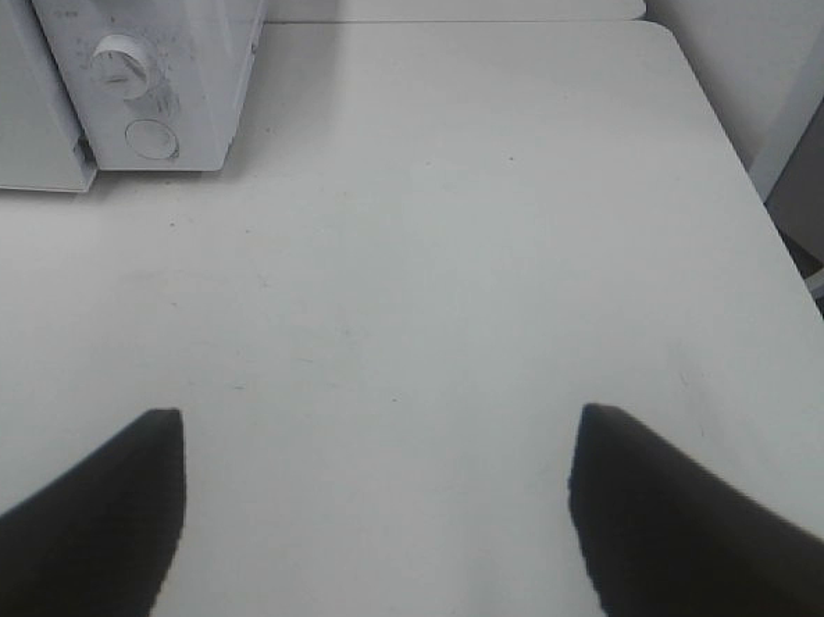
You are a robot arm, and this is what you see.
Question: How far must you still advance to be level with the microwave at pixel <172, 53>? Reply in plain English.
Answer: For the fingertips to be even with the microwave at pixel <172, 53>, the arm must advance 37.1 cm.

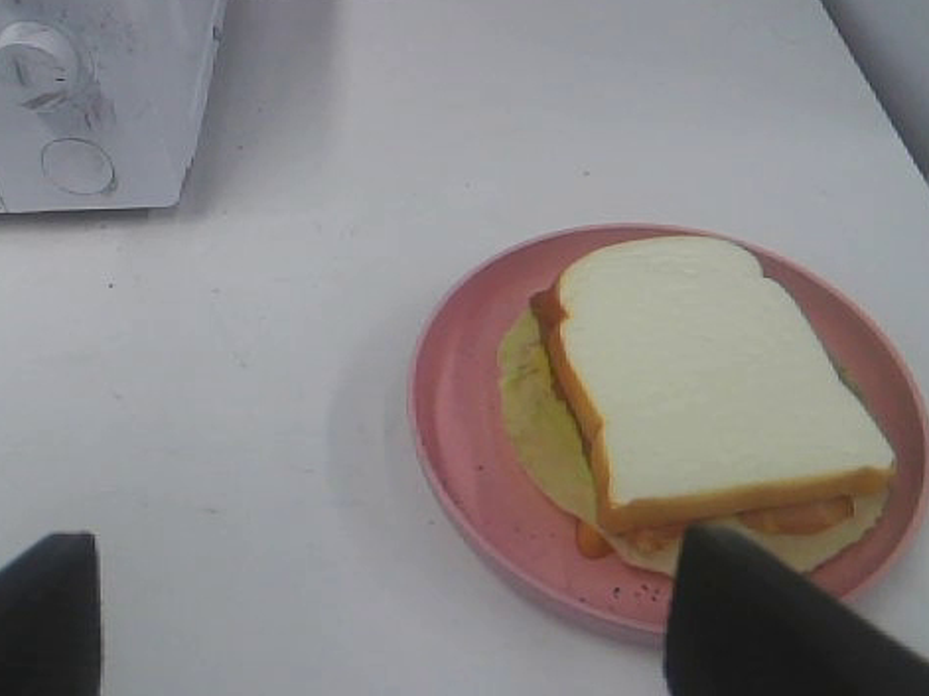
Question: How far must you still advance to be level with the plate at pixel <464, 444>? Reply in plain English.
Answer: For the fingertips to be even with the plate at pixel <464, 444>, the arm must advance 28.3 cm.

